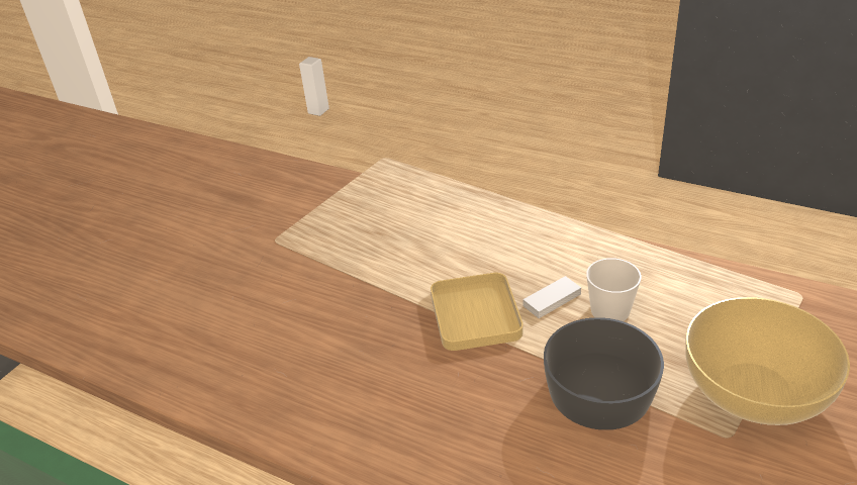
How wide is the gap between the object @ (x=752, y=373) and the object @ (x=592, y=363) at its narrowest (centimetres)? 2.3
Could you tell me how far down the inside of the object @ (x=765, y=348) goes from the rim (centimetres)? 6.1
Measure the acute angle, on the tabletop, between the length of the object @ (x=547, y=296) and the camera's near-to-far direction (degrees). 58
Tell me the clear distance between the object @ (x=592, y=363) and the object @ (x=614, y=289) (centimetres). 3.7
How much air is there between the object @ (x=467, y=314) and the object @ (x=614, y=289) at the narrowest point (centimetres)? 8.5
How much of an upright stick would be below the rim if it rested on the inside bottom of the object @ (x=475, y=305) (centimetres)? 1.3
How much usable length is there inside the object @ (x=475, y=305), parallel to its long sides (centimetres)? 10.8
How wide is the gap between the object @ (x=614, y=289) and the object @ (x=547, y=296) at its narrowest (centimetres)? 2.0
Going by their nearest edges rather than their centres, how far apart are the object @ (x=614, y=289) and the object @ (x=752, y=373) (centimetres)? 8.0
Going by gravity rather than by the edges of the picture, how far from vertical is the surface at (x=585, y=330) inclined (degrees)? 7
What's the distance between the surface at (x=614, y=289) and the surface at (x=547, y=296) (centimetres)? 8.3
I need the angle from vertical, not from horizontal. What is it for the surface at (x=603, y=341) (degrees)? 10
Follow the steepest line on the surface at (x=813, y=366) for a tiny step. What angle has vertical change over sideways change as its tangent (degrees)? 48
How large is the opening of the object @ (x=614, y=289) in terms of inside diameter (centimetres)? 5.9
